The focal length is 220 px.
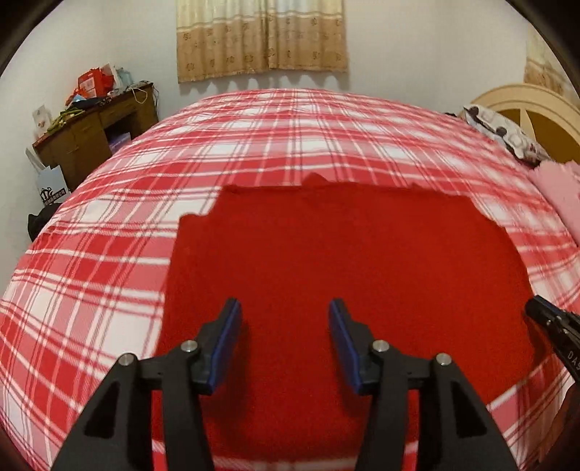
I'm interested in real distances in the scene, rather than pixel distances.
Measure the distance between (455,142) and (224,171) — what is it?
0.658 m

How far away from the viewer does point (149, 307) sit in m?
0.155

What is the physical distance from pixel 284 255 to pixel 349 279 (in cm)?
5.3

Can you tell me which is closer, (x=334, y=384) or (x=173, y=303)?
(x=334, y=384)

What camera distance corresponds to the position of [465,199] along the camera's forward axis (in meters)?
0.225

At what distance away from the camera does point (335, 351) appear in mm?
117

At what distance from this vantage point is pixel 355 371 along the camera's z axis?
0.218 feet

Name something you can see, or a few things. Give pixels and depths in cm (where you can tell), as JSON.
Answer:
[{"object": "bed", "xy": [109, 272], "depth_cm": 17.7}, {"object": "beige curtain", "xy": [261, 36]}, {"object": "red garment", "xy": [344, 272], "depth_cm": 16.0}, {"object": "pink blanket", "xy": [558, 192]}, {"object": "patterned pillow", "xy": [504, 134]}, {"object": "headboard", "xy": [526, 105]}]

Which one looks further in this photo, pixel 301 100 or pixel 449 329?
pixel 301 100

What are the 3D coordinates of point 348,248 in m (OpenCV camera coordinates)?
(0.054, 0.002, 0.177)

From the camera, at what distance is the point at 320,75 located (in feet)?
4.760

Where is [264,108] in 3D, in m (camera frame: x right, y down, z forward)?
(-0.056, -0.414, 0.572)

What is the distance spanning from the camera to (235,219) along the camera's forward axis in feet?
0.664

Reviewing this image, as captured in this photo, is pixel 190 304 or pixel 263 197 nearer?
pixel 190 304

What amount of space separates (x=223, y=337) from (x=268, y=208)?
0.149m

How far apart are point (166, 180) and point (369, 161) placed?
31.1cm

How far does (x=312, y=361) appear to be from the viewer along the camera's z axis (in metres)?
0.114

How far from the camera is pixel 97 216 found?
23.3cm
